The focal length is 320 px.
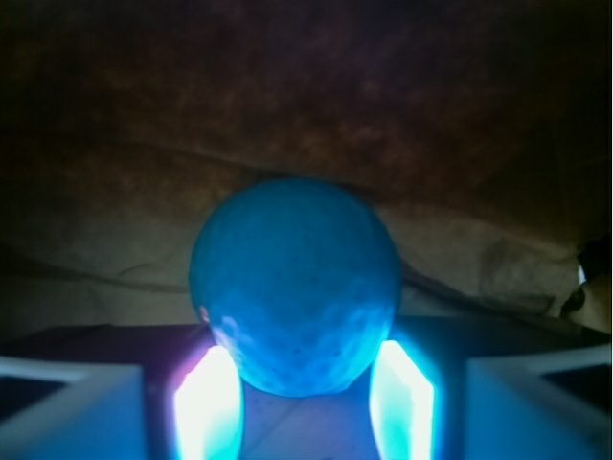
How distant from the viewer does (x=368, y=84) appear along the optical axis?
75 mm

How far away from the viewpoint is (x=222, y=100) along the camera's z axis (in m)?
0.076

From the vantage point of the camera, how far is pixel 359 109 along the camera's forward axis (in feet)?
0.251

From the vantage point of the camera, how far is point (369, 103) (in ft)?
0.249

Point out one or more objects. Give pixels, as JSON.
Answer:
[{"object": "blue ball", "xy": [295, 287]}]

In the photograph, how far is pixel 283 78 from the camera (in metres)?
0.074
